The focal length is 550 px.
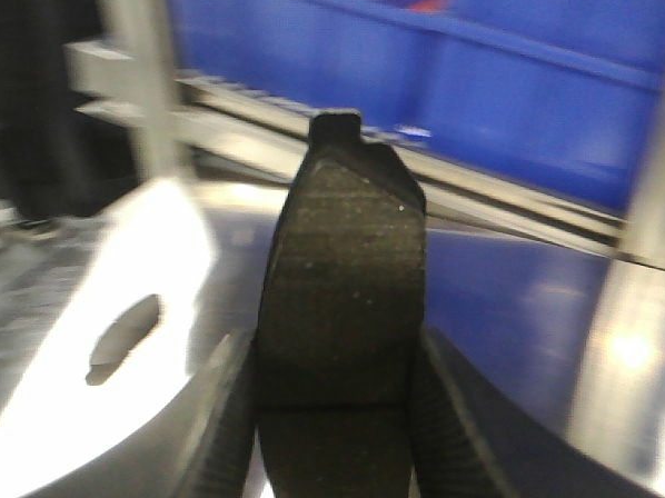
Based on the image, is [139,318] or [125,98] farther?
[125,98]

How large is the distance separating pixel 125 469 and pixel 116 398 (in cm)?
39.2

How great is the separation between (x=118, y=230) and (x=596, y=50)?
0.557m

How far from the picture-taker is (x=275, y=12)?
29.03 inches

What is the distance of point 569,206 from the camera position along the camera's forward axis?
0.636 meters

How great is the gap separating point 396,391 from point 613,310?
18.83 inches

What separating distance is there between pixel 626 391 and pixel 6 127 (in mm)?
1321

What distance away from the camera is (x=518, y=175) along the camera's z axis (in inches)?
27.30

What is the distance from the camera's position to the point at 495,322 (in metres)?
0.507

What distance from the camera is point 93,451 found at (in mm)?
388

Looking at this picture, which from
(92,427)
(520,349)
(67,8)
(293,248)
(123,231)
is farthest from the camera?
(67,8)

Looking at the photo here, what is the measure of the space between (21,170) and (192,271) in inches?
38.76

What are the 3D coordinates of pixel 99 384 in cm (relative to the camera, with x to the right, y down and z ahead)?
(-18.2, 10.5, 43.6)

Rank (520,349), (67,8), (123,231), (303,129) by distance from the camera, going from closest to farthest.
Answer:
(520,349) → (123,231) → (303,129) → (67,8)

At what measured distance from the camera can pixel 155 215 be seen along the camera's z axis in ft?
2.117

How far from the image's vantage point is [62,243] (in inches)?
23.29

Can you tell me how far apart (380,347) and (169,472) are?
0.055 meters

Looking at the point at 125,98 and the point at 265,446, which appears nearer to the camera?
the point at 265,446

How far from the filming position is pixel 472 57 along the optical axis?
25.16 inches

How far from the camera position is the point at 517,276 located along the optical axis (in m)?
0.568

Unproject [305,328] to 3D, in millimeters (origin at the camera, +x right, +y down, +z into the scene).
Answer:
(-5, 16, 111)

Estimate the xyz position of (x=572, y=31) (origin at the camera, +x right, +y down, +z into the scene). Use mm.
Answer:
(257, -234, 587)

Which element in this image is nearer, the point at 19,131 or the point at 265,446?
the point at 265,446
